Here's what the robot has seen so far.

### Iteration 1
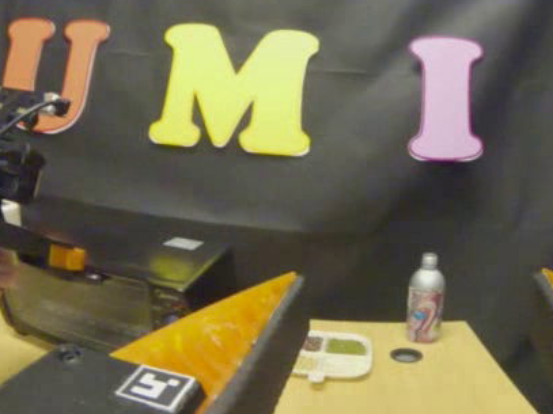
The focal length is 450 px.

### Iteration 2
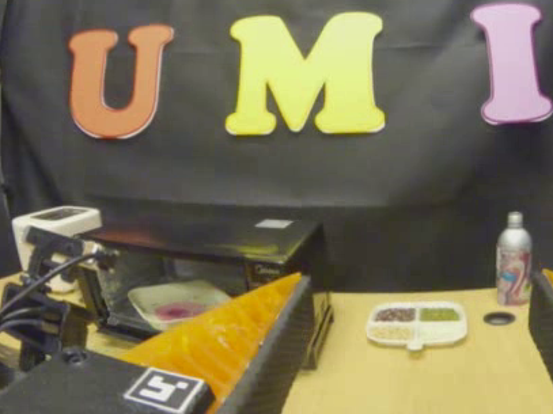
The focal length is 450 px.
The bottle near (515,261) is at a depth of 26.4 in.
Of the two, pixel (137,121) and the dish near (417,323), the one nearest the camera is the dish near (417,323).
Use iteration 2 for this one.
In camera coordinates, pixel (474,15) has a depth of 30.8 in.
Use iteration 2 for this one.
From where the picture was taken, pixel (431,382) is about 20.3 in away.
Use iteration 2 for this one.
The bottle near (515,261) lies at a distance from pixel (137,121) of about 35.1 in.
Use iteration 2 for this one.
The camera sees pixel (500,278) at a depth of 27.7 in.
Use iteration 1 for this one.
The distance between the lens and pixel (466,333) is 30.1 in.
